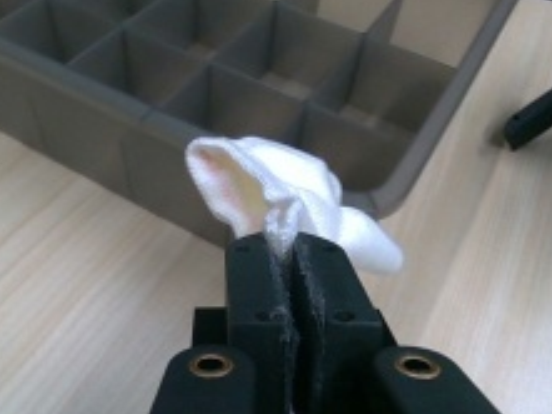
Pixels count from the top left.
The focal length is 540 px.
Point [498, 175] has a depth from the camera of 33 cm.
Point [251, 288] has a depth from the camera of 9 cm.
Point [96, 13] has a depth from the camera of 32 cm.
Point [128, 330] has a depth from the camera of 24 cm.
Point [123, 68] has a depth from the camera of 32 cm.
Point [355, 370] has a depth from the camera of 8 cm.
